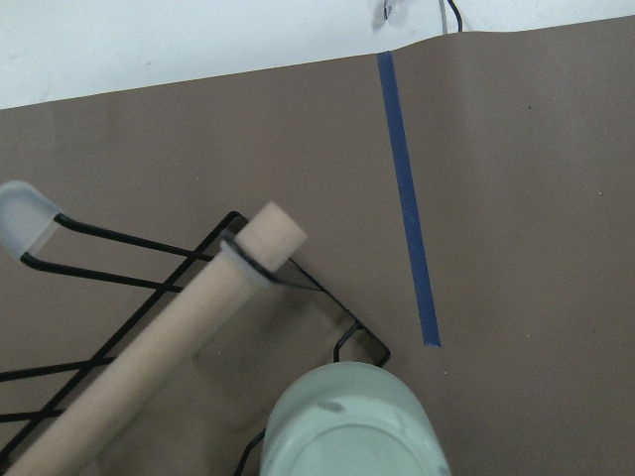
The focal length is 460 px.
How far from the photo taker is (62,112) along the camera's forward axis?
324mm

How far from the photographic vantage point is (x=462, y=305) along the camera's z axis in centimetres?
29.0

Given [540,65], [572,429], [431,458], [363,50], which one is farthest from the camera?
[363,50]

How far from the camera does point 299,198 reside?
305 mm

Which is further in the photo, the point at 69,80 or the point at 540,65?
the point at 69,80

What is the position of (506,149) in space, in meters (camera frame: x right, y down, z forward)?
(0.123, -0.060, 0.302)

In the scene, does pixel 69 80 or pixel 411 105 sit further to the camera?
pixel 69 80

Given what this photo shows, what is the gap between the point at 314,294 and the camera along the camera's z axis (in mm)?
296

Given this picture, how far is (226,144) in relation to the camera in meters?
0.31

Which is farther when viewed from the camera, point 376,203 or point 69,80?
point 69,80

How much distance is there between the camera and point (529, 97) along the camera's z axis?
30.5 centimetres

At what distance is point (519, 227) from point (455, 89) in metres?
0.10

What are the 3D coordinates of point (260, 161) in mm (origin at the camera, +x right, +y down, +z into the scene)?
(-39, -54, 310)

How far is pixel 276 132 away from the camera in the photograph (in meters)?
0.31

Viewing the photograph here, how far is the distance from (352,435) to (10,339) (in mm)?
266

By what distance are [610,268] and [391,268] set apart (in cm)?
13.6

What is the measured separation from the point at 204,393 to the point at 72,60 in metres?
0.36

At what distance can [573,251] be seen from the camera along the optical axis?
11.44 inches

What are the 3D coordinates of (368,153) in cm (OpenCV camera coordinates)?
(3.4, -5.8, 30.7)

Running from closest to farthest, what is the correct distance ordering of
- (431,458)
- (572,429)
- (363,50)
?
(431,458) → (572,429) → (363,50)

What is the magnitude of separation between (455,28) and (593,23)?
149 millimetres

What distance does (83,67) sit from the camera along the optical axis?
452 millimetres

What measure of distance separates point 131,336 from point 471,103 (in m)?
0.27
